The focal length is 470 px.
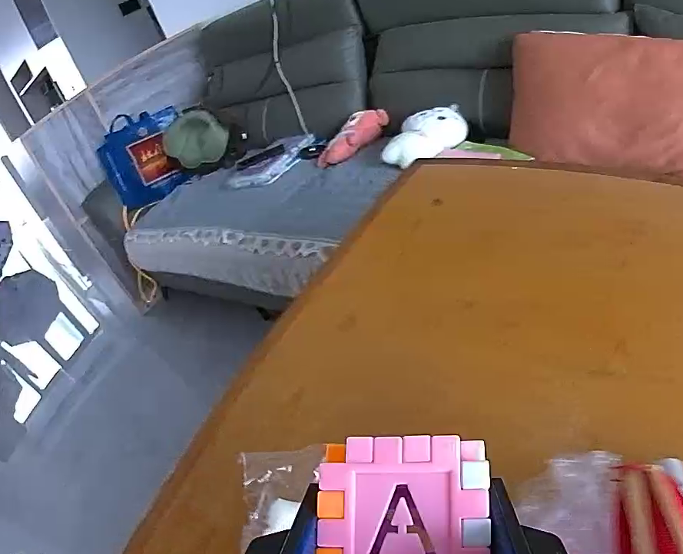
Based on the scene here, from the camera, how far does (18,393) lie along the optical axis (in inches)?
84.42

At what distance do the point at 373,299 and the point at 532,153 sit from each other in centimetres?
79.2

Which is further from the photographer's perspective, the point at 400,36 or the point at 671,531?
the point at 400,36

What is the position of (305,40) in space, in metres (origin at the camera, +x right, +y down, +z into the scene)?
(-0.145, -0.821, 1.474)

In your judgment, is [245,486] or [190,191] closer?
[245,486]

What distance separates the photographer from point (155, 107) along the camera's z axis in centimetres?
187.7

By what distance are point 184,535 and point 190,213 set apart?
1.284 meters

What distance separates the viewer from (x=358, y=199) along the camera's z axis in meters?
1.105

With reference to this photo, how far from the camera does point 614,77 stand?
32.26 inches

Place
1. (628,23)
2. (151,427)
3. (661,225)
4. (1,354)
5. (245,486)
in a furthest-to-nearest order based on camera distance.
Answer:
1. (1,354)
2. (151,427)
3. (628,23)
4. (661,225)
5. (245,486)

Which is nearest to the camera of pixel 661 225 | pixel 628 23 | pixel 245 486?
pixel 245 486

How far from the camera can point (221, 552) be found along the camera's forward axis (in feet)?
0.867

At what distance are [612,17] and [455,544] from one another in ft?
4.125

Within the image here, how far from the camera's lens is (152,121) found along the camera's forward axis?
1.704m

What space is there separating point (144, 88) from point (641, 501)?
2159 millimetres

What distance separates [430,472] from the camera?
95mm

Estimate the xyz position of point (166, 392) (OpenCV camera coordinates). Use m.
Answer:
(-0.626, 0.377, 1.547)

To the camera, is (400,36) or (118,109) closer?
(400,36)

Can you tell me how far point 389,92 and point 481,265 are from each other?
1.082 m

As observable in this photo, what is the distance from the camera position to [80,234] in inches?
69.14

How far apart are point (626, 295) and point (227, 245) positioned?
1.049 m

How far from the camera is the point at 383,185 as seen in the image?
111.1cm

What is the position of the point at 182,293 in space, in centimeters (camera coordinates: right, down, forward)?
(-70.0, 4.9, 199.9)
